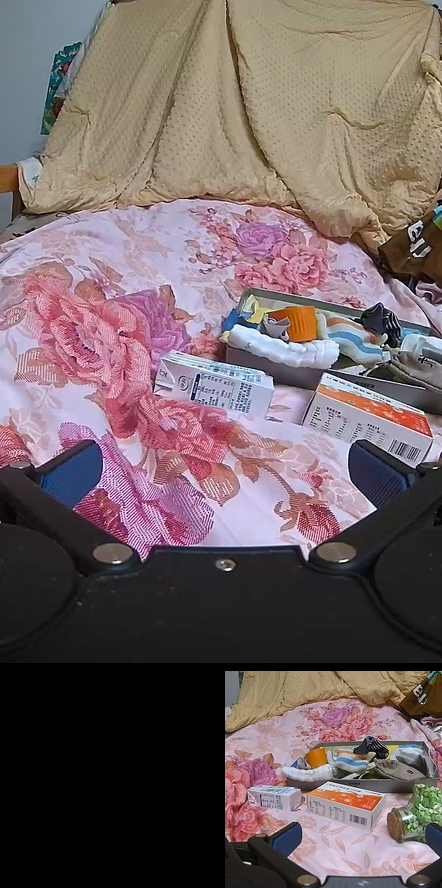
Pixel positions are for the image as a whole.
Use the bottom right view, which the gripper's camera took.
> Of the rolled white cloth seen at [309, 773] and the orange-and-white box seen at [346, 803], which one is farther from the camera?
Probably the rolled white cloth.
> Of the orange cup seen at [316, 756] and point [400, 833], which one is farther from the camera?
Probably the orange cup seen at [316, 756].
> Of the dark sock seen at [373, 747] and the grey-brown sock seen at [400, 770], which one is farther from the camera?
Probably the dark sock.
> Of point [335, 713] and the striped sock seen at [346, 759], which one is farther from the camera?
Probably point [335, 713].
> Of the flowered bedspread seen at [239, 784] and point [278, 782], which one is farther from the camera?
Probably point [278, 782].
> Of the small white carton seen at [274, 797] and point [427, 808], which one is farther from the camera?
Probably the small white carton seen at [274, 797].
